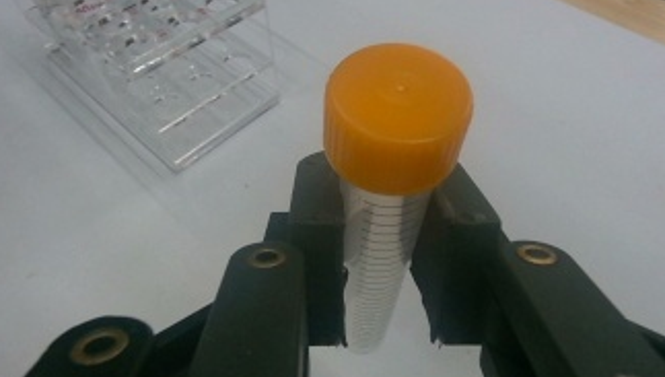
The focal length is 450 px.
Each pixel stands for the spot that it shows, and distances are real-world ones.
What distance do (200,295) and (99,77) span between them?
0.17 metres

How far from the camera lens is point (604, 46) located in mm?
320

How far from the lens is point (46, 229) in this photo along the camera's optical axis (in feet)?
0.77

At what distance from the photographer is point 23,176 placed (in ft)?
0.84

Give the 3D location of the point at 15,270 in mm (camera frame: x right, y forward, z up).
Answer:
(-156, 222, -41)

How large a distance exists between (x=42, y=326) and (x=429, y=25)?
305 mm

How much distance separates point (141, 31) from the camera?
220 mm

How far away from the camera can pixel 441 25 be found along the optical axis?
0.33 metres

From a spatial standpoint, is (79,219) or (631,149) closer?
(79,219)

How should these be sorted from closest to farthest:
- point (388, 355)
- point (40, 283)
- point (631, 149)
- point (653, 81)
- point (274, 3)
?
point (388, 355) < point (40, 283) < point (631, 149) < point (653, 81) < point (274, 3)

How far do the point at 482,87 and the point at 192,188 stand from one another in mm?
195

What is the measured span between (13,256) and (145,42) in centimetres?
12.6

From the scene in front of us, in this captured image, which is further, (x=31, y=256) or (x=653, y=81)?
(x=653, y=81)

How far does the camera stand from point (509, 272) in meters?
0.07

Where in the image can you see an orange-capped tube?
(392, 194)

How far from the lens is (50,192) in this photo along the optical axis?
24.9 cm

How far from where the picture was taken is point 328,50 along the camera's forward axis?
318 millimetres

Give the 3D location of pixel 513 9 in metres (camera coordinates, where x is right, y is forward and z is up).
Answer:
(0.142, 0.346, 0.140)
